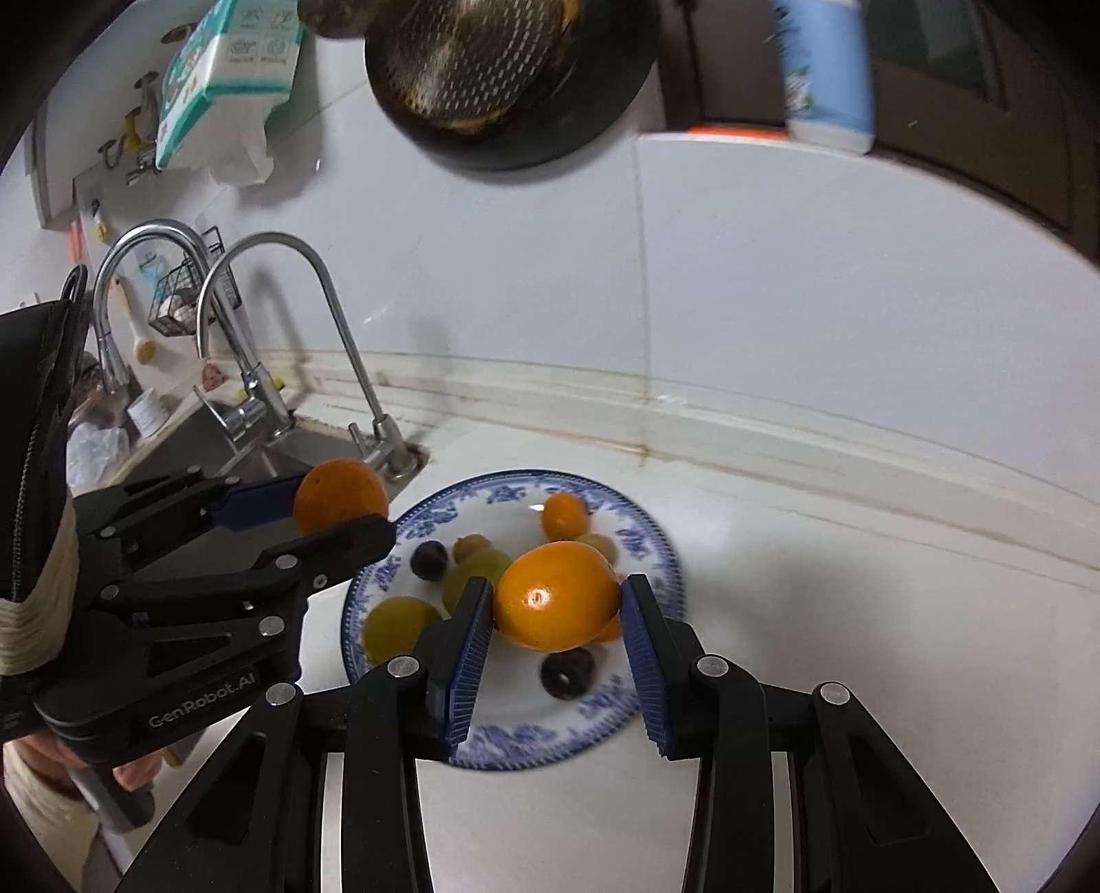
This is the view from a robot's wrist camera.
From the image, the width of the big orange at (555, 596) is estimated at 37 mm.
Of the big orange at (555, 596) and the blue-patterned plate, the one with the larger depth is the blue-patterned plate.
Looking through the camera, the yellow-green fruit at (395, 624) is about 205 mm away.
